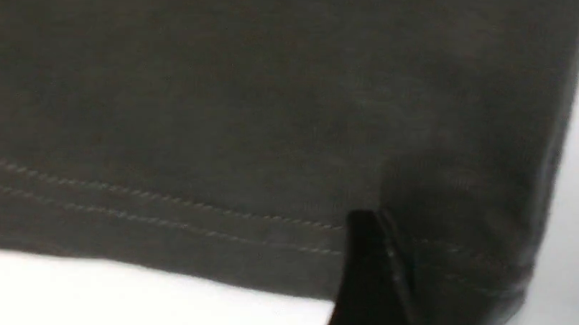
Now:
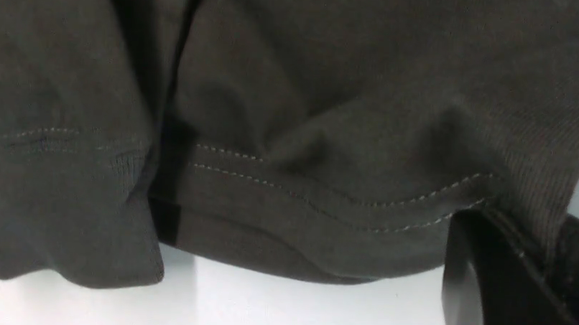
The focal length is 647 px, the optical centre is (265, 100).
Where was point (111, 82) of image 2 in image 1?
out of view
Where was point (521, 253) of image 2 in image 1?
on the gripper
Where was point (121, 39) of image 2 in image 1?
out of view
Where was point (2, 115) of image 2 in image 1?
out of view
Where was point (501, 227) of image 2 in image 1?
on the gripper
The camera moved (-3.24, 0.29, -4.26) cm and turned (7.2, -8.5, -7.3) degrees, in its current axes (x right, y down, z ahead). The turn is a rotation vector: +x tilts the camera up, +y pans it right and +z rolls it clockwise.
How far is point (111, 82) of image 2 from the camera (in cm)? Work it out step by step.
In image 1: out of view, so can't triangulate
Depth ≈ 17.8 cm
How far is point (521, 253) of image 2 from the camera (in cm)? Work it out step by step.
In image 1: it moves with the camera, so can't triangulate
Depth ≈ 10.0 cm
